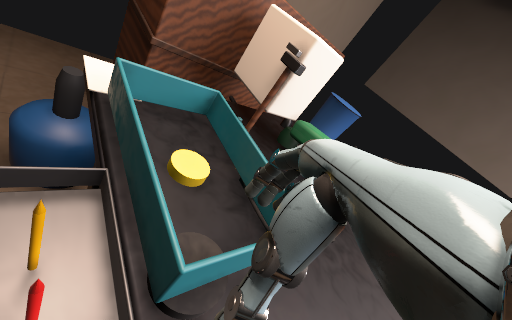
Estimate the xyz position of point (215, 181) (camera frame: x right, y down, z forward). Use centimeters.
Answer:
(-10.8, 5.8, 59.4)

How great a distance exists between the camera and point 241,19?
3.146 ft

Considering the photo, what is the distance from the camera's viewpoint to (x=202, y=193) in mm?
537

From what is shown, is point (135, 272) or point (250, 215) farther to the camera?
point (250, 215)

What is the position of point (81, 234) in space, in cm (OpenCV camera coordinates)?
(-27.8, 11.9, 35.4)

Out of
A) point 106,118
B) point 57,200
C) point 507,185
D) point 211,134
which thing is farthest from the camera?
point 507,185

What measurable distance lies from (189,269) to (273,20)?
0.873 meters

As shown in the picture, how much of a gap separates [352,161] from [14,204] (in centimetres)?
47.3

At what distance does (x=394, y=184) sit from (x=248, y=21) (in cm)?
110.3

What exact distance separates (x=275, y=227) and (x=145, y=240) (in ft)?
0.989

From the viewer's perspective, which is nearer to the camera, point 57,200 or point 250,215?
point 57,200

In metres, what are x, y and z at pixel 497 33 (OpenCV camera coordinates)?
(2.786, -1.459, 2.564)

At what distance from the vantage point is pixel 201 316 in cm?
35.0

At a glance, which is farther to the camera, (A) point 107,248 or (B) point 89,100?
(B) point 89,100

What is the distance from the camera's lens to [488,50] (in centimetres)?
260.8

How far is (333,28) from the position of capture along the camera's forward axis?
220.2 cm

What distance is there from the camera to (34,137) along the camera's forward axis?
0.934m

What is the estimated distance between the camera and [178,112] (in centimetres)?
73.3

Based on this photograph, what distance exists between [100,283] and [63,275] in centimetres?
4.8

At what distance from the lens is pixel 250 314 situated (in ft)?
0.383

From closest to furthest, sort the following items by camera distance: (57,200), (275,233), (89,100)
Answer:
(275,233)
(57,200)
(89,100)

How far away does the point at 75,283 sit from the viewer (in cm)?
30.9

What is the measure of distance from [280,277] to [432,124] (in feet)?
12.114
